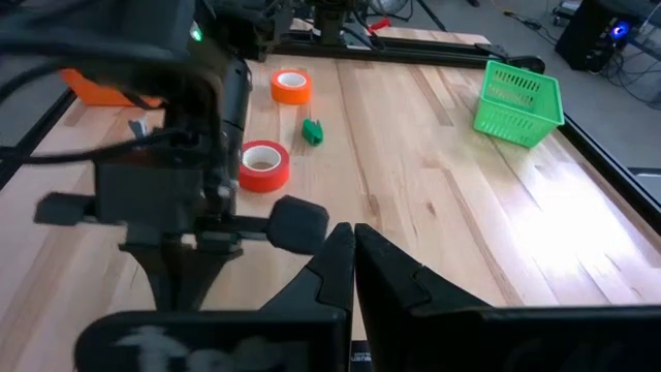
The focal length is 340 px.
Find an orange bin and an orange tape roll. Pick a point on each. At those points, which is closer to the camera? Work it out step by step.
Orange bin: at (97, 96), depth ≈ 42.7 cm
Orange tape roll: at (290, 81), depth ≈ 50.9 cm
Comparison: 42.7 < 50.9
Closer: orange bin
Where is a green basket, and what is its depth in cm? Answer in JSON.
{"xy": [520, 115], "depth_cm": 45.9}
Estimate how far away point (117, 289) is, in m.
0.274
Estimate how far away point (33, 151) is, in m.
0.371
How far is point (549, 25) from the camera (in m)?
3.583
